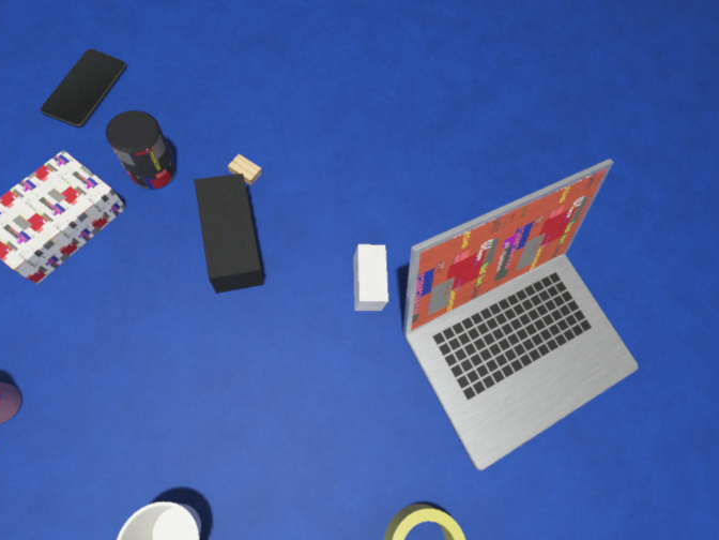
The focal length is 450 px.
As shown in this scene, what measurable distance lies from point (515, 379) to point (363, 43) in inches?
28.10

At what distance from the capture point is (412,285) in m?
0.613

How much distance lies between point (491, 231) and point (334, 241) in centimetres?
27.1

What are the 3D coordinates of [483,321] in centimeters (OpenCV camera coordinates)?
(20.5, 8.6, 74.5)

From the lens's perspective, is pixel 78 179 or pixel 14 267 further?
pixel 78 179

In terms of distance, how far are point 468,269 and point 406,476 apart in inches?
12.39

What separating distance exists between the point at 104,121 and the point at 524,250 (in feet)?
2.414

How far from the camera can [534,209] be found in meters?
0.630

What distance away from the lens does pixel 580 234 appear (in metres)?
0.846

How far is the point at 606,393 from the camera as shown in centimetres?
74.6

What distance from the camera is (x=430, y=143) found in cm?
86.7

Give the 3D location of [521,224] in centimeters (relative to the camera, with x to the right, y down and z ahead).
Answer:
(23.3, -6.5, 64.3)

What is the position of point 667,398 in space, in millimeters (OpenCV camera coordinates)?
(523, 217, 758)

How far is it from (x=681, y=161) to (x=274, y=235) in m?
0.860

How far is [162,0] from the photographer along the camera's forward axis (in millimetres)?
891

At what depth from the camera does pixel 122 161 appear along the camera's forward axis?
68.6 centimetres

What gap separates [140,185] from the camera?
29.35 inches

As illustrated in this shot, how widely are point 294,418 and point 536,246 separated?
0.461m

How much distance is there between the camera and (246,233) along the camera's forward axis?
0.674m
